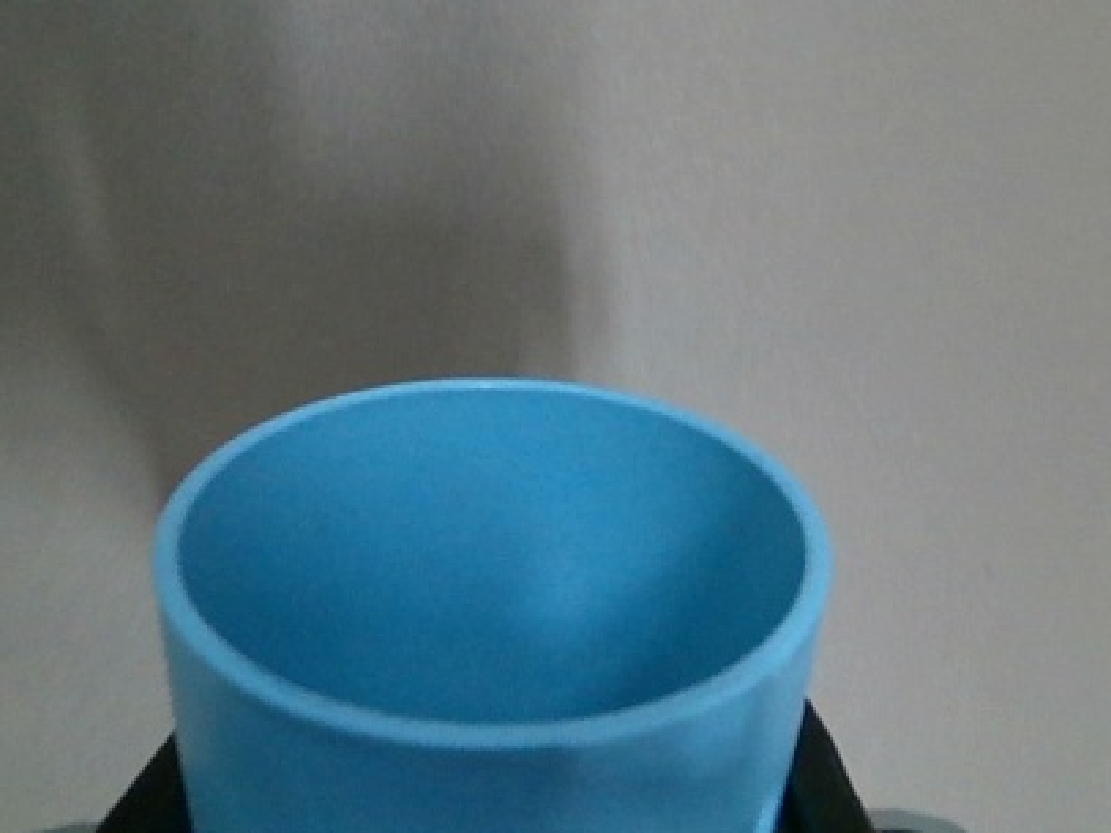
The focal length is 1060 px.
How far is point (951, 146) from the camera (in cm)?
21.5
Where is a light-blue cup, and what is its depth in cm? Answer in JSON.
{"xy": [489, 624], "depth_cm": 16.3}
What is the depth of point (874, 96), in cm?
20.9
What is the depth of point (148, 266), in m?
0.18
